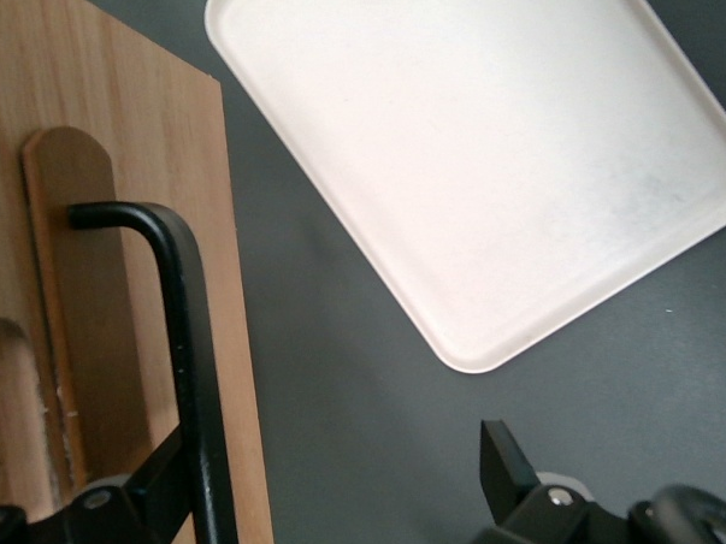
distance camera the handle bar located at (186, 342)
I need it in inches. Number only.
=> 5.0
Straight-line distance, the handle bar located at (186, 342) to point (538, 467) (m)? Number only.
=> 0.363
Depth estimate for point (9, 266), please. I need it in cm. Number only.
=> 12.3
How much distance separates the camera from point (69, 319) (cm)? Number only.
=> 13.2
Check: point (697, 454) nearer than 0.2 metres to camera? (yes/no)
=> no
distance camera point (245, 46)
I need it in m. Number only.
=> 0.383
